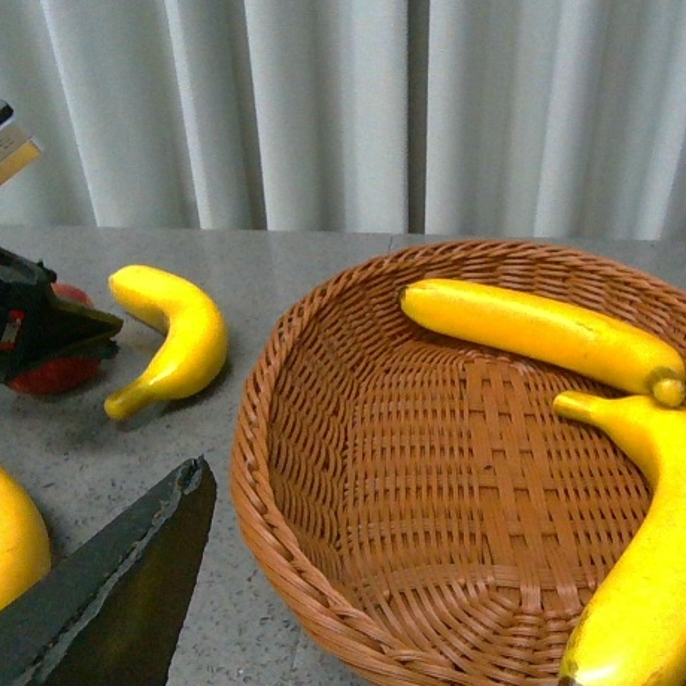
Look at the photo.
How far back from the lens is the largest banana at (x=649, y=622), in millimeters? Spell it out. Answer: One hundred ninety-one millimetres.
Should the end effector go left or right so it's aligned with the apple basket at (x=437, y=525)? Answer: Right.
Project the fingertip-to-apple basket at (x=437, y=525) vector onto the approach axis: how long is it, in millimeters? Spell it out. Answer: One hundred twenty-one millimetres.
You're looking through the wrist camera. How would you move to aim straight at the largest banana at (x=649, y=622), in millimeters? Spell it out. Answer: Seventy-seven millimetres to the right / one hundred seven millimetres down.
